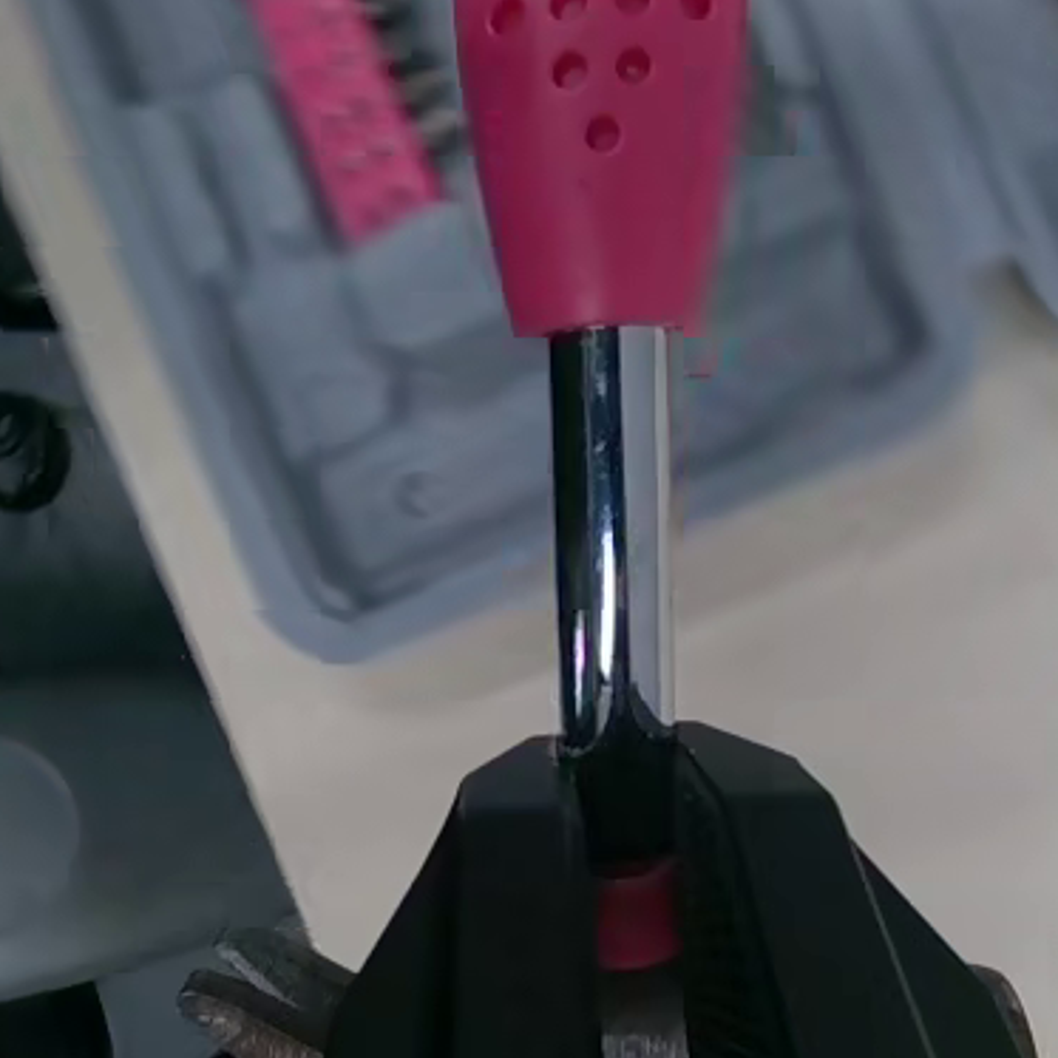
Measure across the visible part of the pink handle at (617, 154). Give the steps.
Physical size ≈ 2.0 cm
Edges: (477, 154), (733, 154)
Size in the image = 733 − 477 = 256 px
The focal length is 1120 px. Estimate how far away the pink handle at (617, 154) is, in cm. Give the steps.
Depth = focal length × physical size ÷ size in the image = 1120 × 2.0 ÷ 256 = 8.8 cm
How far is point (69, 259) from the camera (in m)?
0.201
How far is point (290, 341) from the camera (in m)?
0.188
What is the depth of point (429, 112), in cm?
17.7
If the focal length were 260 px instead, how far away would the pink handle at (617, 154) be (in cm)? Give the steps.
Depth = focal length × physical size ÷ size in the image = 260 × 2.0 ÷ 256 = 2.0 cm
